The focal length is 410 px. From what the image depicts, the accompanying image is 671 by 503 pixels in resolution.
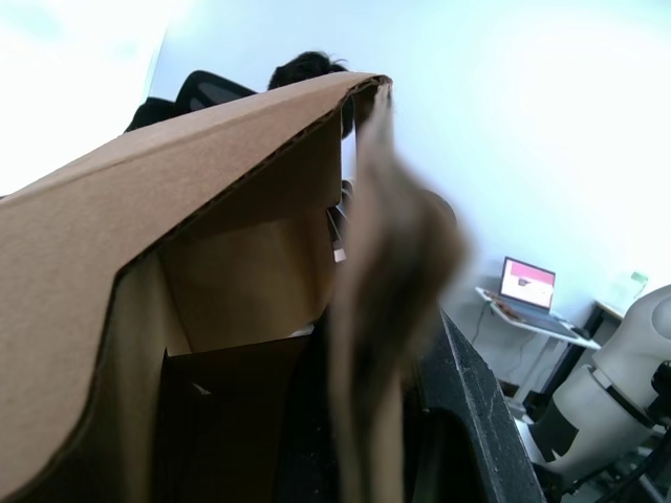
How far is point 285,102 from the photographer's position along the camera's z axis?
0.201 feet

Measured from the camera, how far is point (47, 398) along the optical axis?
4.9 cm

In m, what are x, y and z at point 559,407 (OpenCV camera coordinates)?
(0.198, 0.140, 0.365)

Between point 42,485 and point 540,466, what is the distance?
40.7 cm

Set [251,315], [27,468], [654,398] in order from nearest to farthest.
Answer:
[27,468] → [251,315] → [654,398]

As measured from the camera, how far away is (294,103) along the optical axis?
0.061 metres

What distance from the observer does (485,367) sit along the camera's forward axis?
2.72 inches

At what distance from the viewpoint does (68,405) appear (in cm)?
5.0

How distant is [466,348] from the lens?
2.78 inches

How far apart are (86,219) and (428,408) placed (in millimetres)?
54

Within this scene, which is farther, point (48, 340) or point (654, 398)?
point (654, 398)

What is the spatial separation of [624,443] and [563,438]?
4.3cm

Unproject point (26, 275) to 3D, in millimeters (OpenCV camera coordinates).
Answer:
(-41, 3, 54)

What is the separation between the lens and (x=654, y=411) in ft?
1.001

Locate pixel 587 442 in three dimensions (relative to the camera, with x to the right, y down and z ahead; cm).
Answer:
(20.8, 16.0, 33.9)

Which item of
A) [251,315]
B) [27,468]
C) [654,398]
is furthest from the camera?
[654,398]

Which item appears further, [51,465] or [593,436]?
[593,436]

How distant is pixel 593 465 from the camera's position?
340 millimetres

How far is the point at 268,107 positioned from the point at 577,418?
0.392 meters

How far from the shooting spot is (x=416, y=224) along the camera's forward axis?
0.234 ft

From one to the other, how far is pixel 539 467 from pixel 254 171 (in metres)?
0.406

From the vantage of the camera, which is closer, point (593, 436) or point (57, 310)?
point (57, 310)
